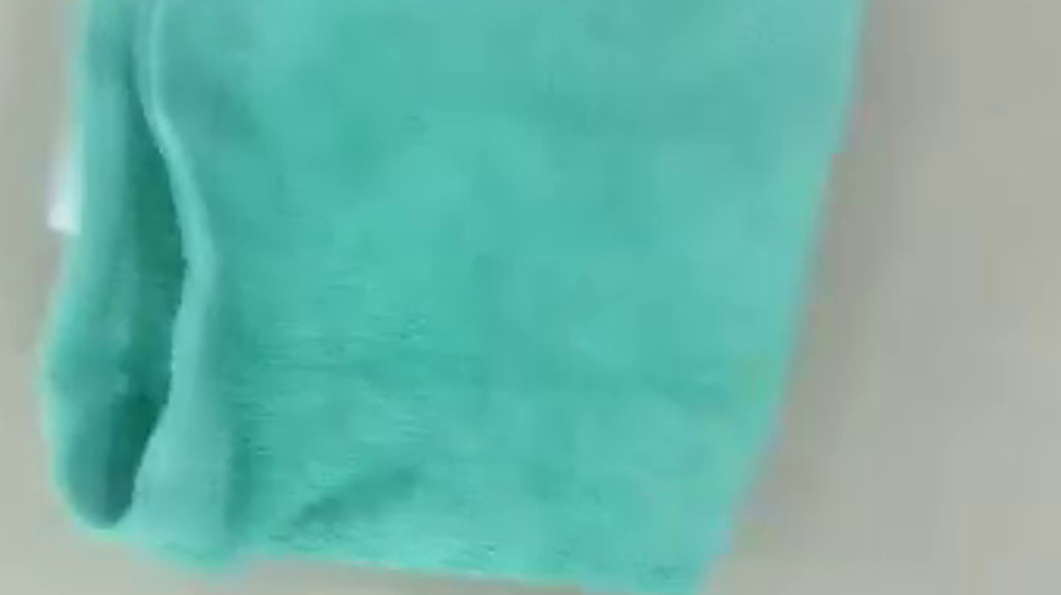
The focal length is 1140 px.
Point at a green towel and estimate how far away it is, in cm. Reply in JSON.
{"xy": [461, 176], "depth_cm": 25.5}
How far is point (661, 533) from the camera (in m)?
0.279
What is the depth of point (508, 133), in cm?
25.2
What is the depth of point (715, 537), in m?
0.279
